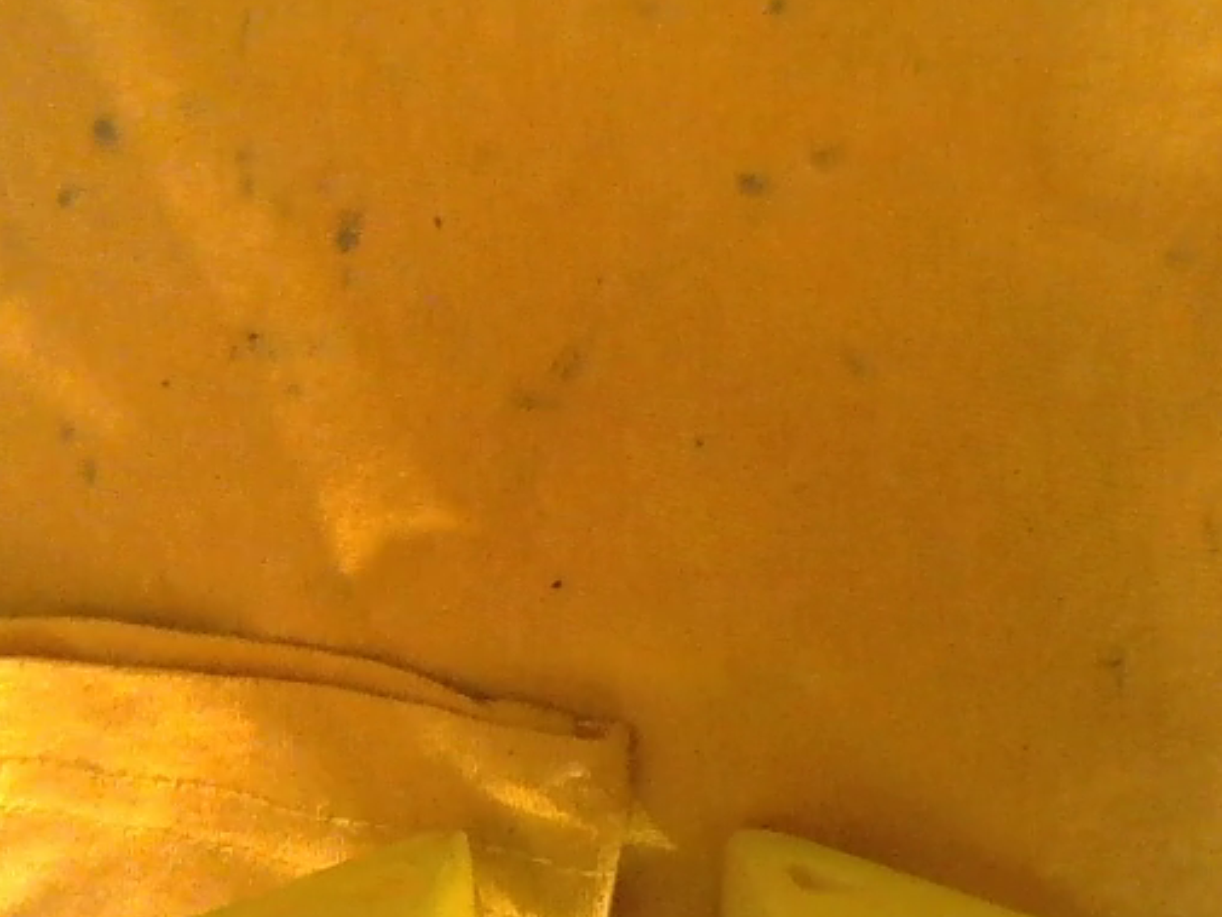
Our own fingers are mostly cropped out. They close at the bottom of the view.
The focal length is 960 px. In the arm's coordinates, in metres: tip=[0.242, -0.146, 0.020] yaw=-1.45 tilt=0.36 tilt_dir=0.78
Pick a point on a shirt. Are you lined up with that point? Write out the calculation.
Shirt: pixel (531, 785)
Spot straight below the gripper: (597, 874)
Gap right in the image ≈ -0.007 m
Gap up in the image ≈ 0.010 m
Image right, in the arm's axes = (cos(yaw), sin(yaw)) = (cos(-1.45), sin(-1.45)) = (0.121, -0.993)
Image up, in the arm's axes = (-sin(yaw), cos(yaw)) = (0.993, 0.121)
Move = gap right × image right + gap up × image up = -0.007 × (0.121, -0.993) + 0.010 × (0.993, 0.121) = (0.009, 0.008) m
New position = tip + move = (0.242, -0.146) + (0.009, 0.008) = (0.251, -0.138) m
Length of the move = √(0.009² + 0.008²) = 0.012 m
Lined up (within 0.02 m)? 0.012 < 0.02, so yes
